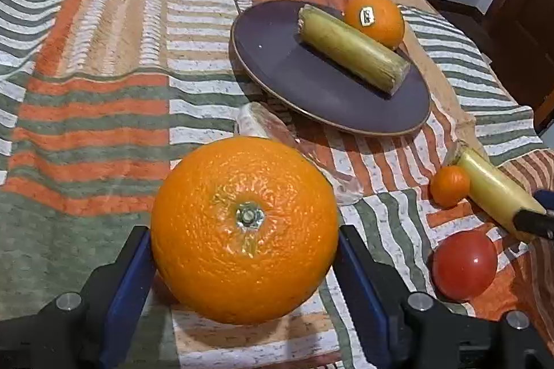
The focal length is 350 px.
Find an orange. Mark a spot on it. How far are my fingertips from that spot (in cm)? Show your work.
Where the fingertips would meet: at (246, 234), depth ≈ 13.1 cm
Orange: at (243, 221), depth ≈ 9.7 cm
Ahead = object depth - fingertip depth = 9.7 - 13.1 = -3.4 cm
Right of the fingertips ≈ -0.1 cm
Down from the fingertips ≈ -1.3 cm
Straight-line distance = √(ahead² + right² + down²) = √((-3.4)² + (-0.1)² + (-1.3)²) = 3.6 cm
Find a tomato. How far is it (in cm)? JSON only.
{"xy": [466, 257], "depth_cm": 18.2}
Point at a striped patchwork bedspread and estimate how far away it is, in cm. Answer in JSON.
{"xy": [21, 126], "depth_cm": 21.0}
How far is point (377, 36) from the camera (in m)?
0.305
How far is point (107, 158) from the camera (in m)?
0.215
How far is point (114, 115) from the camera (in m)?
0.233
